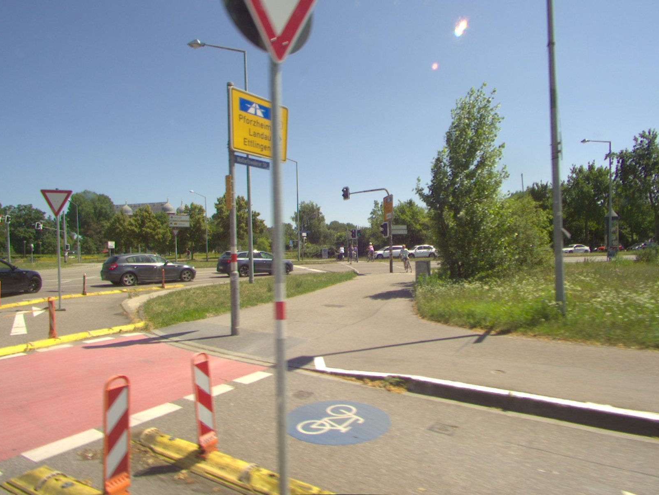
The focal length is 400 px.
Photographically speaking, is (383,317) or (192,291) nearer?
(383,317)

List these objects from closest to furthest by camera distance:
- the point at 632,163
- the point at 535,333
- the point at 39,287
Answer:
the point at 535,333 → the point at 39,287 → the point at 632,163

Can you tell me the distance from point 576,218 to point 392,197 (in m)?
55.8

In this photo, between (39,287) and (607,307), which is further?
(39,287)

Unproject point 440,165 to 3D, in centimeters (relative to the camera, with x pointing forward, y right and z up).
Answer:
(1284, 356, 250)

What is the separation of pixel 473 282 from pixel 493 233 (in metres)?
1.81

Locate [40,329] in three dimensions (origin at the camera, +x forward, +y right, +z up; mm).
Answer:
(8251, -5800, -1587)

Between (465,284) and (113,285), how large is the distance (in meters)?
14.8

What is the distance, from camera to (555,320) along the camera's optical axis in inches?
265

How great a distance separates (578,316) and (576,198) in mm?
67961

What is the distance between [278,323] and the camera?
8519 millimetres

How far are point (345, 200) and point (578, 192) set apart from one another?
46868 millimetres

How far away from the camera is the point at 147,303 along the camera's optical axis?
419 inches

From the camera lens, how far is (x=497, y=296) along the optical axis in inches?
374

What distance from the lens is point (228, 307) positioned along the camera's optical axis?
1059 centimetres

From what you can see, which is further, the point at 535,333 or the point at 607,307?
the point at 607,307

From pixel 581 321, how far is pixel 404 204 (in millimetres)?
56090

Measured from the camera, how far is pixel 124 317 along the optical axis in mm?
9587

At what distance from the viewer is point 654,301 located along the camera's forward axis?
293 inches

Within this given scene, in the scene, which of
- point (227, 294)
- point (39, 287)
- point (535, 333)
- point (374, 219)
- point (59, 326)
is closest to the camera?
point (535, 333)

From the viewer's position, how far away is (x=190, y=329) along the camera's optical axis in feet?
26.6

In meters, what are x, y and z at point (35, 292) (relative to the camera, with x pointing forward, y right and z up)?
(15.28, -10.92, -1.62)

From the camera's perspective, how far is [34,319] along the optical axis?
956cm
